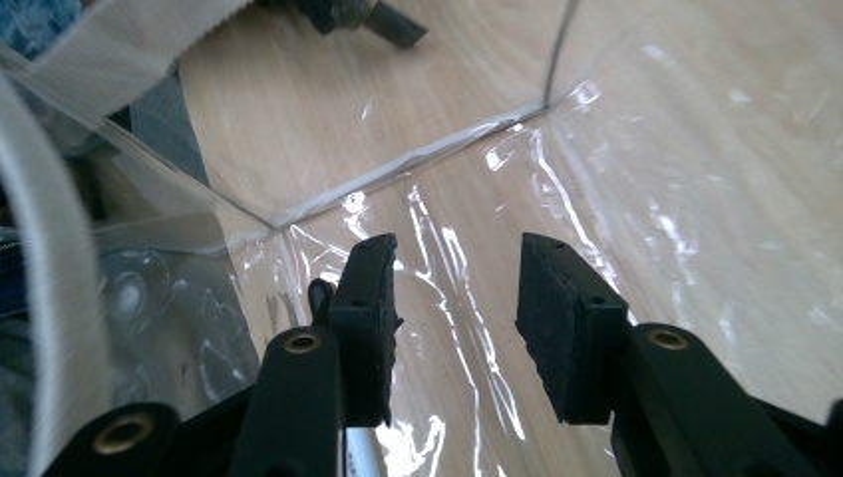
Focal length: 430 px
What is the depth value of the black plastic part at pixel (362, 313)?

3.6 inches

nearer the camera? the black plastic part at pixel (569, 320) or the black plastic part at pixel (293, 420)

The black plastic part at pixel (293, 420)

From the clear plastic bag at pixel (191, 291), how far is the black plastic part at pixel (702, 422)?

11.7 inches

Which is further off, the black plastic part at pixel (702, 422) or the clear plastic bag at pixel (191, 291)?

The clear plastic bag

